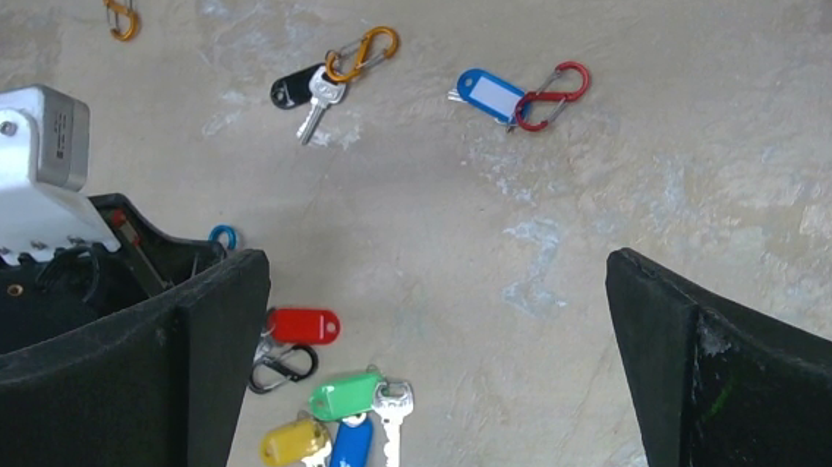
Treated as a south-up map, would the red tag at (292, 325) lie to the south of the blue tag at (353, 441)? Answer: yes
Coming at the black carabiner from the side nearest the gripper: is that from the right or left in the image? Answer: right
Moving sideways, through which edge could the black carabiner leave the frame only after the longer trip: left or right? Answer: right
